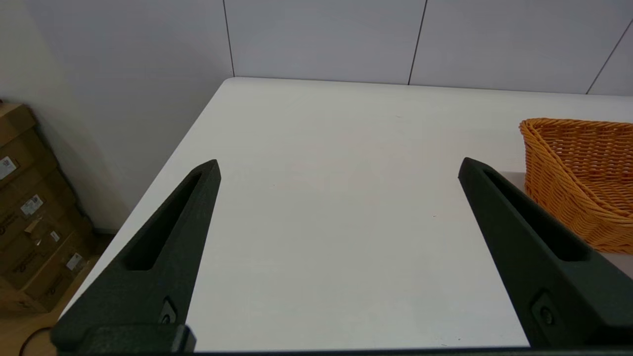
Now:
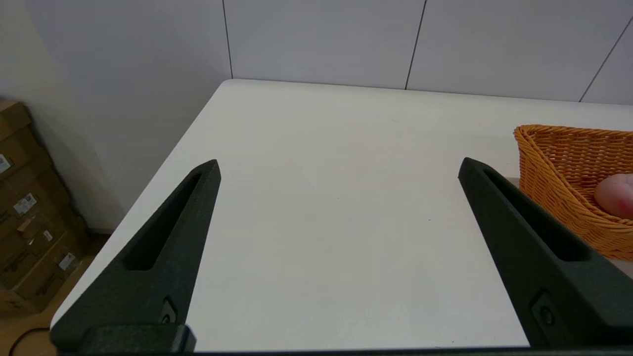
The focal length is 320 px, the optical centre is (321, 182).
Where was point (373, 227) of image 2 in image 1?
[377, 224]
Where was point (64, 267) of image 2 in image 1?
[71, 267]
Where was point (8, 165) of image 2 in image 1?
[14, 167]
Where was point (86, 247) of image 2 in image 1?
[92, 247]
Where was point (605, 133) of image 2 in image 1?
[613, 125]
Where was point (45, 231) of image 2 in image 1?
[52, 232]
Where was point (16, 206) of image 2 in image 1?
[23, 208]
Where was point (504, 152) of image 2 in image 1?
[508, 146]
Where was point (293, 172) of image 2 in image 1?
[296, 169]
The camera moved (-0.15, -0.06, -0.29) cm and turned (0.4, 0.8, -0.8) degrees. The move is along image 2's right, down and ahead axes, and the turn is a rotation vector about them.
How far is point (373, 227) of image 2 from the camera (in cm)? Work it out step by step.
Same point in image 1: (377, 224)
Lens distortion: small
Without the rotation = (377, 224) rotated by (-0.4, -0.8, 0.8) degrees = (372, 227)
Parallax in x = 372 - 373 = -1 px, too small to triangulate
Depth by eye ≈ 35.7 cm
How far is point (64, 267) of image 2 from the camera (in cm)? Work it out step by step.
Same point in image 1: (71, 267)
Lens distortion: small
Without the rotation = (71, 267) rotated by (-0.4, -0.8, 0.8) degrees = (62, 267)
Parallax in x = 62 - 64 = -2 px, too small to triangulate
Depth by eye ≈ 101.3 cm
